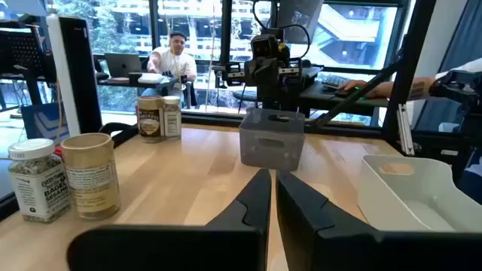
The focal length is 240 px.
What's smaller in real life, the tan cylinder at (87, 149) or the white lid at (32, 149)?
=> the white lid
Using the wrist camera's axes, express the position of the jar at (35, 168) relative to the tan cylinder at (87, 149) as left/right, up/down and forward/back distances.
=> 2.7 inches left, 0.9 inches down, 0.1 inches forward
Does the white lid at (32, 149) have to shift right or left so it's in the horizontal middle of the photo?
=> right
